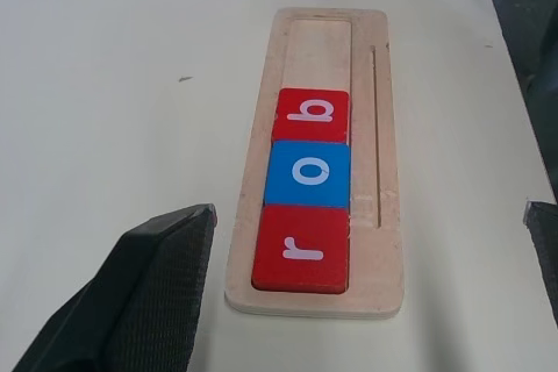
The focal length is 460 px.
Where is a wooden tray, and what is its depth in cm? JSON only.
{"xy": [320, 48], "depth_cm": 22.0}
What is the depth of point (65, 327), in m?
0.061
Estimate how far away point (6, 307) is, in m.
0.147
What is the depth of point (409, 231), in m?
0.166
